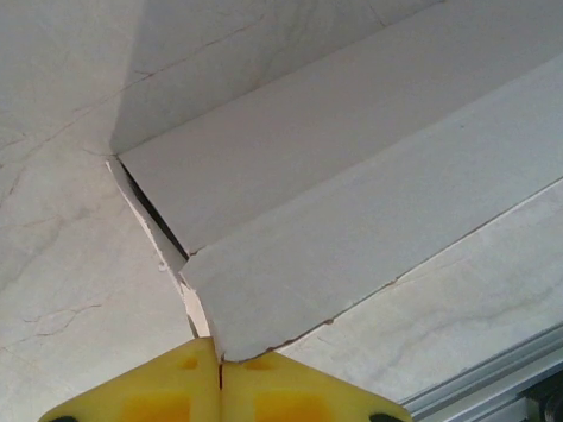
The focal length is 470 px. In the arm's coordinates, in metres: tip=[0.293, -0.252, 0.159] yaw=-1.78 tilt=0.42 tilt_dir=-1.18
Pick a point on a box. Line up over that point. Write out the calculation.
Box: at (367, 200)
Where the gripper would land: (116, 202)
Error right in the image ≈ 0.036 m
Error up in the image ≈ 0.029 m
Image right, in the arm's axes = (cos(yaw), sin(yaw)) = (cos(-1.78), sin(-1.78)) = (-0.208, -0.978)
Image up, in the arm's axes = (-sin(yaw), cos(yaw)) = (0.978, -0.208)
Move = error right * image right + error up * image up = 0.036 * (-0.208, -0.978) + 0.029 * (0.978, -0.208) = (0.021, -0.041) m
Goal = tip + move = (0.293, -0.252) + (0.021, -0.041) = (0.314, -0.293) m
Length of the move = sqrt(0.021^2 + (-0.041)^2) = 0.046 m
Lined up to begin with (within 0.02 m)? 0.046 >= 0.02, so no
